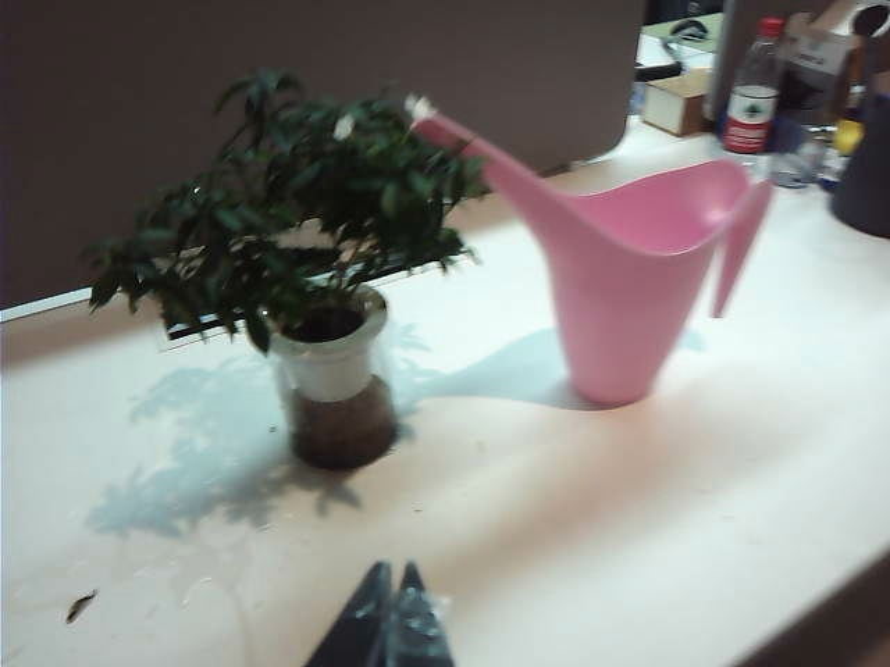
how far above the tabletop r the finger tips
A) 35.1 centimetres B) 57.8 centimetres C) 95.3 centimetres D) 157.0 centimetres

A

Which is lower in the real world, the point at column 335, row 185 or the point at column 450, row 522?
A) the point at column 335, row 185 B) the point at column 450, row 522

B

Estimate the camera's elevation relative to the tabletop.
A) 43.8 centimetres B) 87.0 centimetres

A

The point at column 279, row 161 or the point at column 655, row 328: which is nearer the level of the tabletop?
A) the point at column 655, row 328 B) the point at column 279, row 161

A

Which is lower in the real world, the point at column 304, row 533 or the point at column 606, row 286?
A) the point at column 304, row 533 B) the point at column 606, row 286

A

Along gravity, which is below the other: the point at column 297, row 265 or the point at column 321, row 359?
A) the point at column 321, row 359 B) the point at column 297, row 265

A

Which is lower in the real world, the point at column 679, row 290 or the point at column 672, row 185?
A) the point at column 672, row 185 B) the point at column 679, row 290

B

